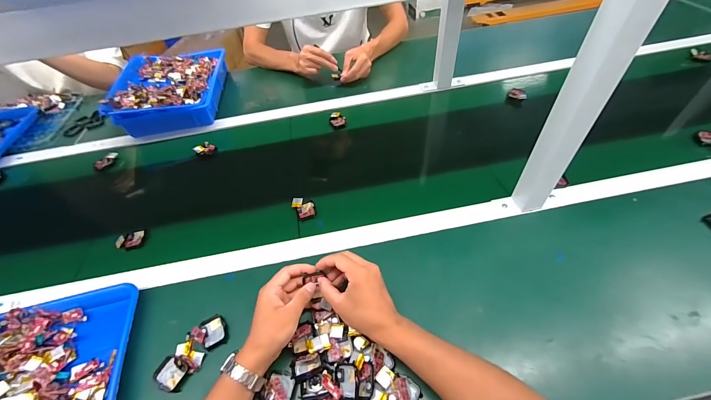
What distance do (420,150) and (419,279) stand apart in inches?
24.93

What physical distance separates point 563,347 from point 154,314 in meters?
0.597

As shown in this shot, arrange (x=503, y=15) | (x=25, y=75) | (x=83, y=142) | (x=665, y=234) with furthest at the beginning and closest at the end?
(x=503, y=15) > (x=25, y=75) > (x=83, y=142) > (x=665, y=234)

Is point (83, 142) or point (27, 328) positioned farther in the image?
point (83, 142)

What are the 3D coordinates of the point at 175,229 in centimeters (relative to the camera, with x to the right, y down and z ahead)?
(-36.8, 6.1, 62.6)

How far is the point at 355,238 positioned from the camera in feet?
1.837

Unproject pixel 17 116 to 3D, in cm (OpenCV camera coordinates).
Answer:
(-95.7, -23.5, 86.7)

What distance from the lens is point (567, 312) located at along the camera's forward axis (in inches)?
17.33

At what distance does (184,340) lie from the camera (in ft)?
1.506

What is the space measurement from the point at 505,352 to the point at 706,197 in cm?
47.6

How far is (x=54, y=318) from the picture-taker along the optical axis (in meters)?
0.488

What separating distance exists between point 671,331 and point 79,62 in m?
1.370

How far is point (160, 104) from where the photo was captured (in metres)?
0.741

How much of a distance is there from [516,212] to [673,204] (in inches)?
10.51

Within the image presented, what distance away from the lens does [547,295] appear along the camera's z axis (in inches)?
17.98

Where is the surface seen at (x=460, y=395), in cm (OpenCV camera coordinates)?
(11.8, 21.9, 34.4)

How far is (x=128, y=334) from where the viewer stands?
0.453 metres

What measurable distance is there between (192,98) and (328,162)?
21.69 inches

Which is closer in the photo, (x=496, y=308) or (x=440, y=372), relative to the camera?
(x=440, y=372)

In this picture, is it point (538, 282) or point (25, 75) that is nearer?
point (538, 282)

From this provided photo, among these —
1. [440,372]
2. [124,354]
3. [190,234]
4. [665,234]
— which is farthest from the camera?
[190,234]

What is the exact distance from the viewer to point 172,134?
0.808 m

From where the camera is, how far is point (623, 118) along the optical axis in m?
1.150
